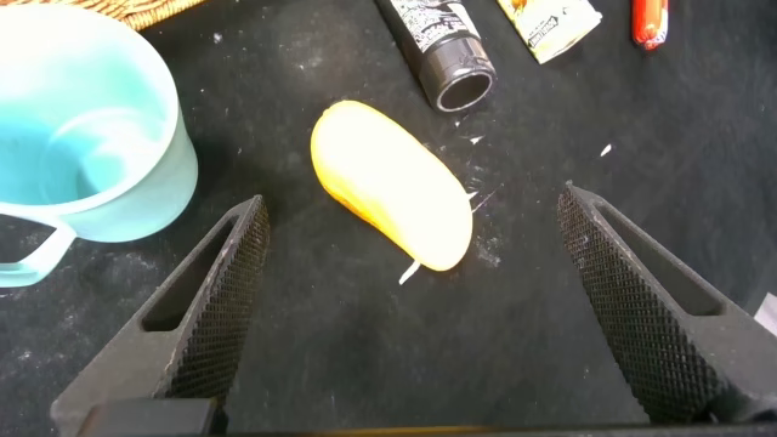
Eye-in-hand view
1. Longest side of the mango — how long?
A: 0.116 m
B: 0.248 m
A: 0.116 m
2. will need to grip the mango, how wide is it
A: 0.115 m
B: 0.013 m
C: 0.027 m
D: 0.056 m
D: 0.056 m
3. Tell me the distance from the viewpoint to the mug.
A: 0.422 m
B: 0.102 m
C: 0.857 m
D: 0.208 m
D: 0.208 m
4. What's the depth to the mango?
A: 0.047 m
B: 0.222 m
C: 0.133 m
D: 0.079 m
B: 0.222 m
